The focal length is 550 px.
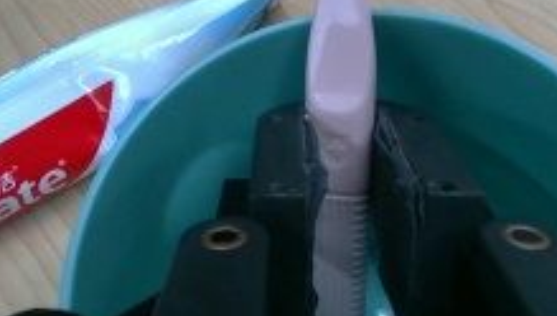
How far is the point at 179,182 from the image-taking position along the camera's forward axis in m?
0.091

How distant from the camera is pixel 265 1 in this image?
0.190 m

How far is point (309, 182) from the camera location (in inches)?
3.11

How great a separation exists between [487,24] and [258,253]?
7.16 inches

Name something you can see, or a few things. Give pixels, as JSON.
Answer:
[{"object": "toothbrush", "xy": [339, 3]}]

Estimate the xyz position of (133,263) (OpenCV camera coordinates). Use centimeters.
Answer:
(-2.2, 1.6, 8.5)

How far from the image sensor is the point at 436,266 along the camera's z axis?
0.251 feet

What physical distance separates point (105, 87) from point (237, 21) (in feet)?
0.167

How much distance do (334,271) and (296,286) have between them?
0.021 m

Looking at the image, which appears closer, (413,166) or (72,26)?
(413,166)

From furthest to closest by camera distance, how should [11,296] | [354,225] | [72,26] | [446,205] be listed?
[72,26] > [11,296] > [354,225] > [446,205]

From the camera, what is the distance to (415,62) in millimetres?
90

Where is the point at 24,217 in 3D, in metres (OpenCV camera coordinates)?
(-0.095, 0.022, 0.210)

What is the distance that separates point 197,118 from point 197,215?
18mm

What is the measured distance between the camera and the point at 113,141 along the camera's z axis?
197mm

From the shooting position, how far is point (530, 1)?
21.7cm

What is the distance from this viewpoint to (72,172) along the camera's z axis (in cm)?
19.8

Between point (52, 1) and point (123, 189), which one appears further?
point (52, 1)
